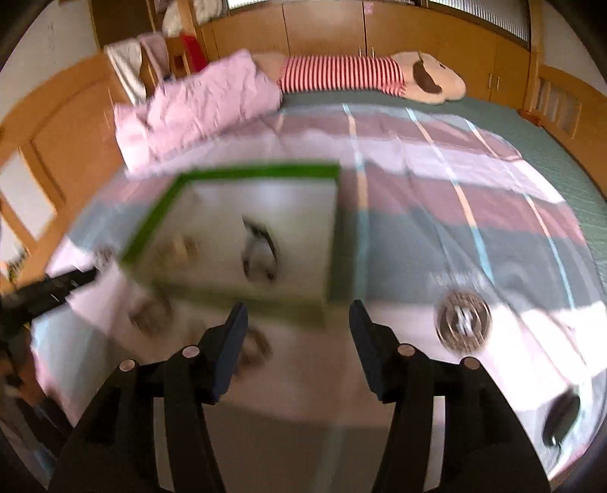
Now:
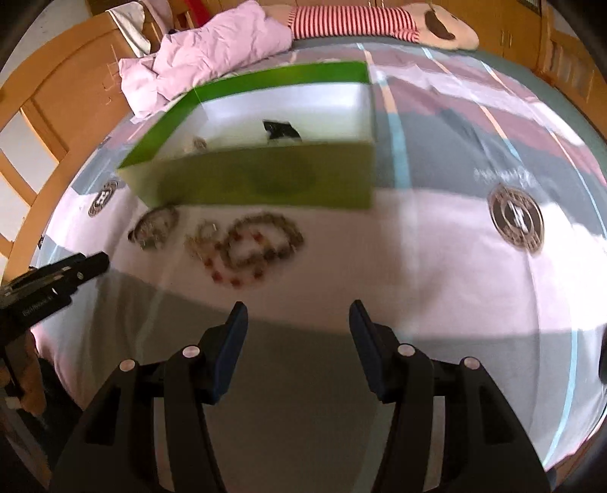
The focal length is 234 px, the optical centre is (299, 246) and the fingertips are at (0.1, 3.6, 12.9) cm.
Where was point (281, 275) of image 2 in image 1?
[253, 378]
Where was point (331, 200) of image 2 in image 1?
[293, 321]
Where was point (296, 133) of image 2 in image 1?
[270, 239]
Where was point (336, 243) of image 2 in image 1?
[296, 356]
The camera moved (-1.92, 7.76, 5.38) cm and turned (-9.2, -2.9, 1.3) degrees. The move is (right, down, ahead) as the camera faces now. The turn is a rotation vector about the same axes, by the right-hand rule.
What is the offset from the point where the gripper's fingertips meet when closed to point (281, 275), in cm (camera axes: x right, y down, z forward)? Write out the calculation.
Same point in image 1: (253, 378)
Lens distortion: too large to triangulate
Depth by eye ≈ 17.8 cm
Right of the camera = (x − centre x) × depth / focal length = (281 − 299) × 17.8 / 234 = -1.4 cm
Down from the camera = (y − centre y) × depth / focal length = (275 − 246) × 17.8 / 234 = 2.2 cm
Offset = (right, down, depth) − fingertips = (-1.4, 2.2, 17.8) − (0.1, 3.6, 12.9) = (-1.5, -1.4, 4.9) cm
Between the fingers? no
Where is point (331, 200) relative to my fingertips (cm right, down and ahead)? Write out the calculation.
Same point in image 1: (293, 321)
Lens distortion: small
With the camera's turn undone = (293, 321) rotated by (9.2, 2.9, -1.3) degrees = (306, 281)
Disparity in y = 281 − 200 = 81 px
Pixels from centre = 281 − 246 = 35 px
Depth = (focal length × move down − pixels from centre × move ahead) / disparity = (234 × 7.76 − 35 × 5.38) / 81 = (1815.84 − 188.3) / 81 = 1627.54 / 81 = 20.1 cm
Right of the camera ≈ 2.8 cm
Down from the camera ≈ -4.1 cm
Offset = (right, down, depth) − fingertips = (2.8, -4.1, 20.1) − (0.1, 3.6, 12.9) = (2.7, -7.7, 7.2) cm
Between the fingers? no
